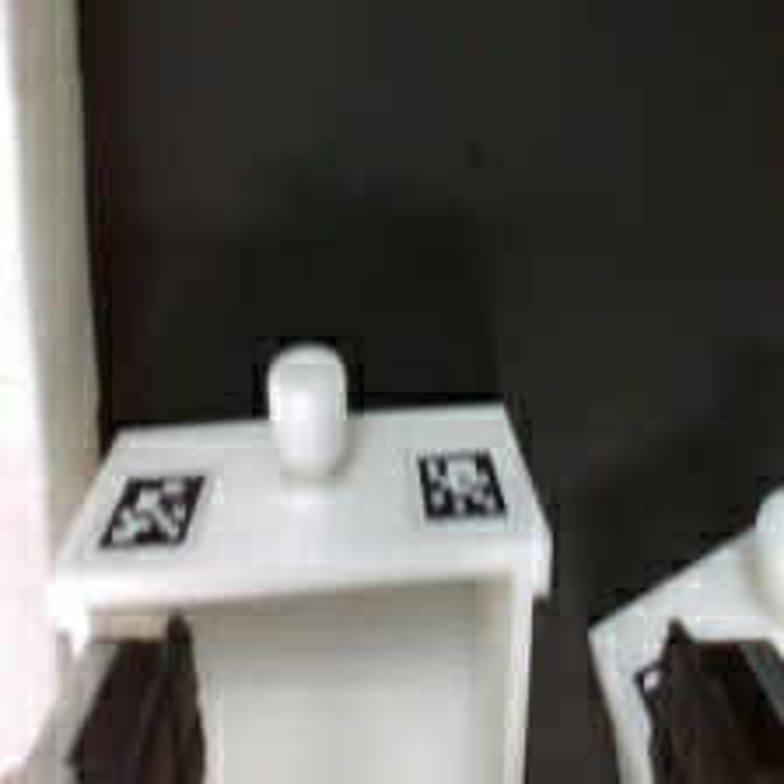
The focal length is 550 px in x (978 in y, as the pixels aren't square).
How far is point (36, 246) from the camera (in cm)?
12.2
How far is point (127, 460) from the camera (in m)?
0.151
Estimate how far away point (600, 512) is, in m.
0.180
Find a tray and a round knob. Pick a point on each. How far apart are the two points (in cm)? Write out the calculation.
Tray: at (316, 579), depth ~ 12.6 cm
Round knob: at (309, 404), depth ~ 13.3 cm
Gap in the image plane ~ 2.2 cm
Depth gap = 13.3 - 12.6 = 0.7 cm
Total distance = sqrt(gap in the image plane**2 + depth gap**2) = sqrt(2.2**2 + 0.7**2) = 2.3 cm
